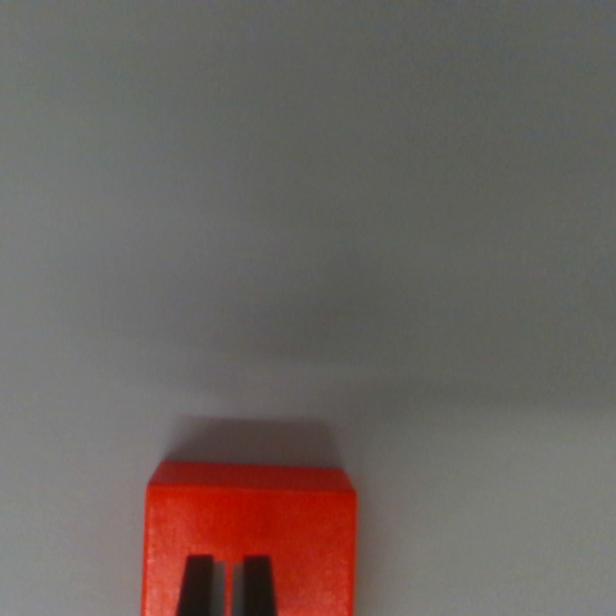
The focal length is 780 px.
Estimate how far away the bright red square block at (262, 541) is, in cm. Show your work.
True size ≈ 4.3 cm
Endpoints: (145, 538), (354, 545)
Size in pixels = √((354 − 145)² + (545 − 538)²) = 209 px
Depth = focal length × true size ÷ size in pixels = 780 × 4.3 ÷ 209 = 16.0 cm
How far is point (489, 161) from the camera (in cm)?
17.5
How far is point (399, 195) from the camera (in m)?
0.176
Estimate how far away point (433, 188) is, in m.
0.176
